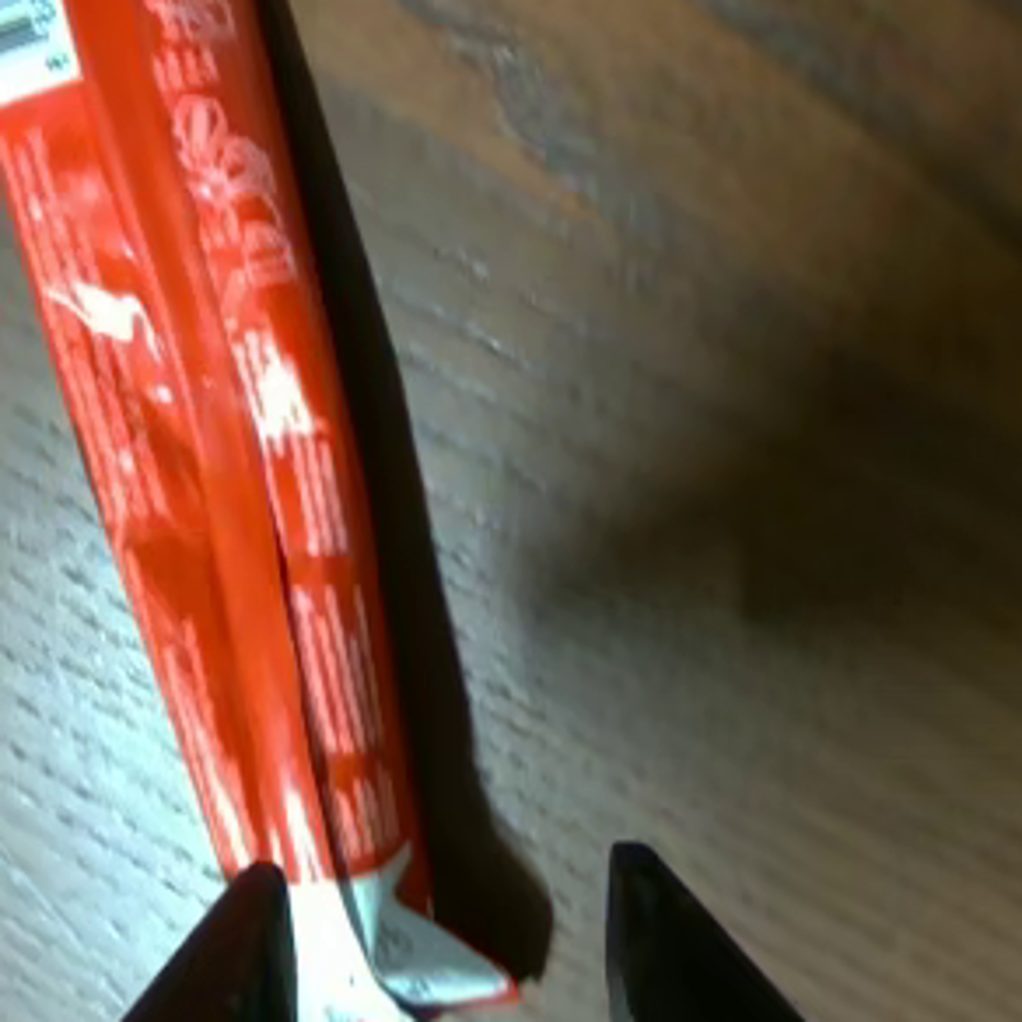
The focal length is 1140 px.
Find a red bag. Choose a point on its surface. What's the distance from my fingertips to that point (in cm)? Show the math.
Where the fingertips would meet: at (421, 955), depth ≈ 9.5 cm
Red bag: at (110, 40), depth ≈ 10.9 cm
Ahead = object depth - fingertip depth = 10.9 - 9.5 = 1.4 cm
Right of the fingertips ≈ -3.0 cm
Down from the fingertips ≈ -8.3 cm
Straight-line distance = √(ahead² + right² + down²) = √(1.4² + (-3.0)² + (-8.3)²) = 8.9 cm
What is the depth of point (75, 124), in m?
0.111
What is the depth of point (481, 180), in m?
0.113
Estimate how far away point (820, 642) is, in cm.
11.8
